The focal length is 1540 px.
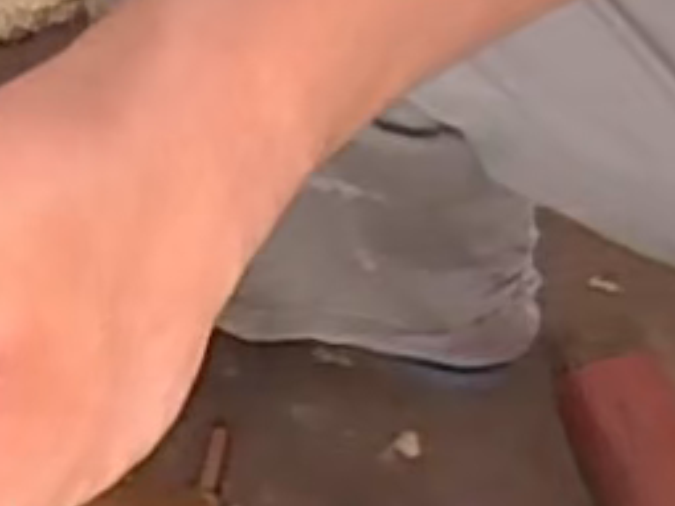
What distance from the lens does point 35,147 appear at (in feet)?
0.749

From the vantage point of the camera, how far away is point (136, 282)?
226 millimetres

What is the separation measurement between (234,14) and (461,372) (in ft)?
1.694

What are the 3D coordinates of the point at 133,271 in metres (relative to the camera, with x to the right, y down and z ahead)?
(-0.030, 0.003, 0.226)

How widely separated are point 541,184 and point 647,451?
12.69 inches

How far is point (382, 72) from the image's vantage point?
27.0 cm

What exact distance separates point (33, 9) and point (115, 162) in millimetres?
665

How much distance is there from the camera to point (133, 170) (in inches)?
9.10

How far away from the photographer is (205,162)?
24.1 centimetres

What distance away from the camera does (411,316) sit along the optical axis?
0.659 metres

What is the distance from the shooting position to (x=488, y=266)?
647mm

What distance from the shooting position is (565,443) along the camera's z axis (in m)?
0.781

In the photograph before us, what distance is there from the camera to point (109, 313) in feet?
0.730

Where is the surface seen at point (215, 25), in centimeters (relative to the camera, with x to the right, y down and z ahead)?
(-2.0, -3.8, 25.3)

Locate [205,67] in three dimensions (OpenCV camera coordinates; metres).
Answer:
(-0.021, -0.030, 0.246)

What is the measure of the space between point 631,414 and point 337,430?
0.144 meters

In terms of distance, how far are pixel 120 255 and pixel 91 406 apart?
0.074 feet
